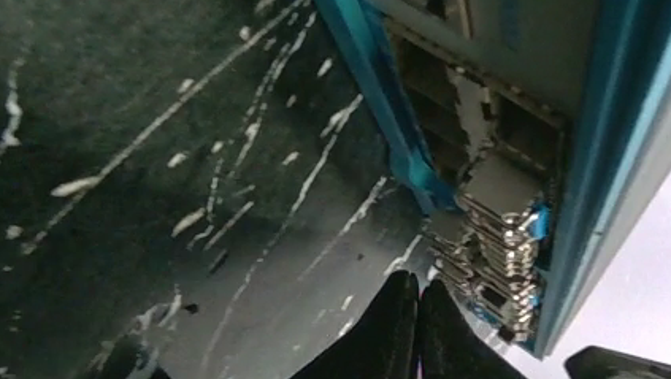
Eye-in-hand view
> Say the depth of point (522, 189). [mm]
87 mm
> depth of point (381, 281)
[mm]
179 mm
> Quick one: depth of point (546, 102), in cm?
6.9 cm
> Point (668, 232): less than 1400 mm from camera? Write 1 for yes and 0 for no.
1
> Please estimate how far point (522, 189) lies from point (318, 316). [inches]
3.1 in
